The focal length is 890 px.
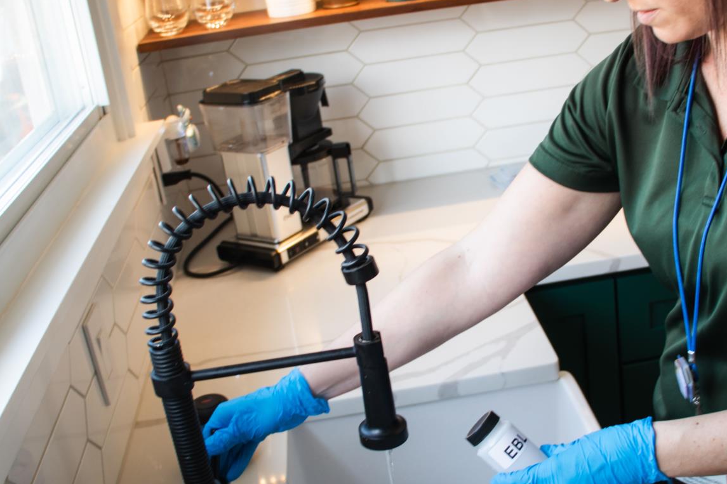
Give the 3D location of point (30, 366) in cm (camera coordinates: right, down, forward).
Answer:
(-35, 13, 97)

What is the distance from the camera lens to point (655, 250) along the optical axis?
1.09m

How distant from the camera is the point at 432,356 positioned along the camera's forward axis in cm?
152

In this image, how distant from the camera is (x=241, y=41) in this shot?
90.2 inches

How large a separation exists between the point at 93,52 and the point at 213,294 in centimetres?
54

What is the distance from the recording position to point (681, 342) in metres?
1.09

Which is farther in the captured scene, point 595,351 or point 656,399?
point 595,351

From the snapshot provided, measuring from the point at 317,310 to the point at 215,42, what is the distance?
82 centimetres

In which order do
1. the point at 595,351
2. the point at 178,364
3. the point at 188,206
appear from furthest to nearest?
the point at 188,206, the point at 595,351, the point at 178,364

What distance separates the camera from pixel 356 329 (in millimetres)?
1313

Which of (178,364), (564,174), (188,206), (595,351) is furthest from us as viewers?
(188,206)

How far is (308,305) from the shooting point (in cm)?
181

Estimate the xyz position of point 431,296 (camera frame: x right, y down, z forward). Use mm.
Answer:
(95, 76, 1233)

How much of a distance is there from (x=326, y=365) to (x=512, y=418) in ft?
1.42

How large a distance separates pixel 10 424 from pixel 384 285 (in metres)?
0.97

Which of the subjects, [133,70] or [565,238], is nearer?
[565,238]

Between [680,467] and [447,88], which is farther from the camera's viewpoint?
[447,88]

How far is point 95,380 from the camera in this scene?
4.17 ft

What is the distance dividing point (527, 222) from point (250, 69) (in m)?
1.30

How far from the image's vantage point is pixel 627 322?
1.82 metres

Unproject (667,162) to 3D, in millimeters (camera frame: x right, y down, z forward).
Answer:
(369, -97, 1052)

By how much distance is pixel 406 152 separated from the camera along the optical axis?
7.99 ft

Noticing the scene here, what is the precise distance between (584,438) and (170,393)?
0.48 m
